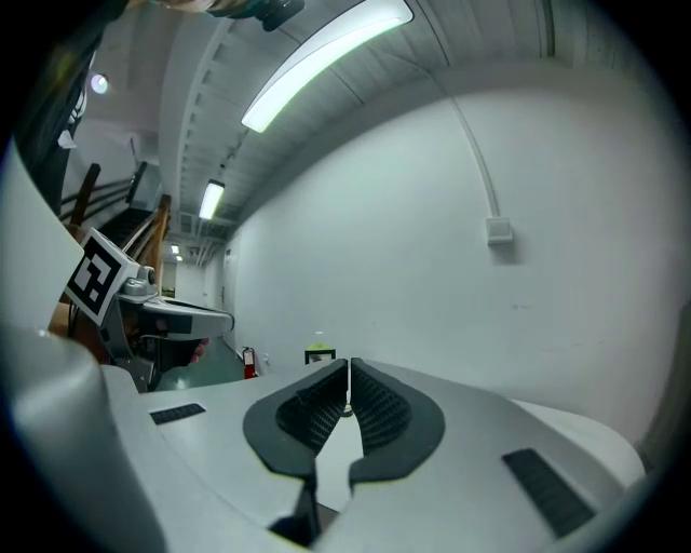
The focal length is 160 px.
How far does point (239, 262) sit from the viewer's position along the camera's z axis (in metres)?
2.377

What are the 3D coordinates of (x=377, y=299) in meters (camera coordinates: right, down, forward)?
(0.129, 0.098, 0.785)

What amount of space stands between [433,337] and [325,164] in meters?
1.399

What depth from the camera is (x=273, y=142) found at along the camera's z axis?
138.2 cm

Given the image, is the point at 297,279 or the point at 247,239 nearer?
the point at 297,279

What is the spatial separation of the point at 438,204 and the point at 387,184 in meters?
0.314

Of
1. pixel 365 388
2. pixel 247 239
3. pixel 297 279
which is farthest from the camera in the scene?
pixel 247 239

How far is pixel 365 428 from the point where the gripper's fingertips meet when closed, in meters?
0.050

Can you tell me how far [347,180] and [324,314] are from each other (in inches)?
34.80

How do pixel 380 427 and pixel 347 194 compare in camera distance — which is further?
pixel 347 194

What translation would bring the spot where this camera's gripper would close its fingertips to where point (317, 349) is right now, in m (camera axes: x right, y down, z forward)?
(-0.117, 0.212, 0.482)

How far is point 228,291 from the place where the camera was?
9.181 feet

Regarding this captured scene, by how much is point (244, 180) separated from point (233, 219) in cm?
122.6

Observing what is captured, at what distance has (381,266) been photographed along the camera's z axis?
0.786 metres

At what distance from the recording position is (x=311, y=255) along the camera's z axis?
1.140 m

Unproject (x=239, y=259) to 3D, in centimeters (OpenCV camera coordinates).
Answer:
(-184.0, -32.7, 239.1)

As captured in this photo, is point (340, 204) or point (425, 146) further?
point (340, 204)

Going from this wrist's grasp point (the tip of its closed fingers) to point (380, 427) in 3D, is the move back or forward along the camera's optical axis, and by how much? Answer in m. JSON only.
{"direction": "back", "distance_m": 0.035}

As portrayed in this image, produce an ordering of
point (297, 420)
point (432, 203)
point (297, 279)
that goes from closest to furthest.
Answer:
point (297, 420), point (432, 203), point (297, 279)

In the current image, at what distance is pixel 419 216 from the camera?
681 mm

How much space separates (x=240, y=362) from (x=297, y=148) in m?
3.144

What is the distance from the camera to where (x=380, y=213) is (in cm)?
81.1

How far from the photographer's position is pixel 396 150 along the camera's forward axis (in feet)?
2.512

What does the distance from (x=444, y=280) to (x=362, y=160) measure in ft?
2.912

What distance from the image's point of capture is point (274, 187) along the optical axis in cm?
176.1

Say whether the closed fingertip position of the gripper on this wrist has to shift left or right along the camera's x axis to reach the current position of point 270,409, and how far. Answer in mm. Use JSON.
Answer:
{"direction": "left", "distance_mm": 26}

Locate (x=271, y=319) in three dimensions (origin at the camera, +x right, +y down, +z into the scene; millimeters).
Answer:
(-765, 383, 1472)
